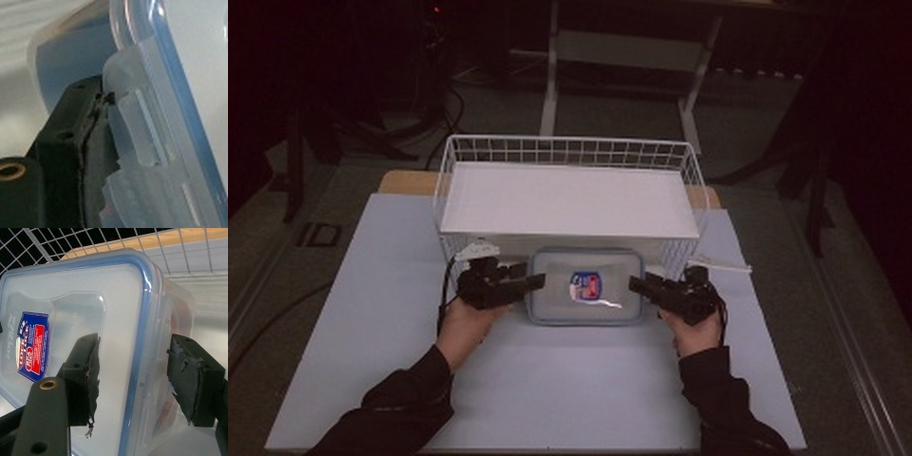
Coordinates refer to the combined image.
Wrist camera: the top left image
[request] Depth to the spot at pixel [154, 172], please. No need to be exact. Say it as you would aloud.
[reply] Nine centimetres
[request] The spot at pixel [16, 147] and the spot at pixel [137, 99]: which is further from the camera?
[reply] The spot at pixel [16, 147]
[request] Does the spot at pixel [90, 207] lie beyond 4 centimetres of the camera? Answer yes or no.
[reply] Yes
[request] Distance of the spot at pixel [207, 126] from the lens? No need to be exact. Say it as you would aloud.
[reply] Nine centimetres
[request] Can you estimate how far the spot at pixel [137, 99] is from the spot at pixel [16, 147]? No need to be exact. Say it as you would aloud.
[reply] Nine centimetres
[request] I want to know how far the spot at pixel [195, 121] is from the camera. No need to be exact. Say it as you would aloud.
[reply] Nine centimetres
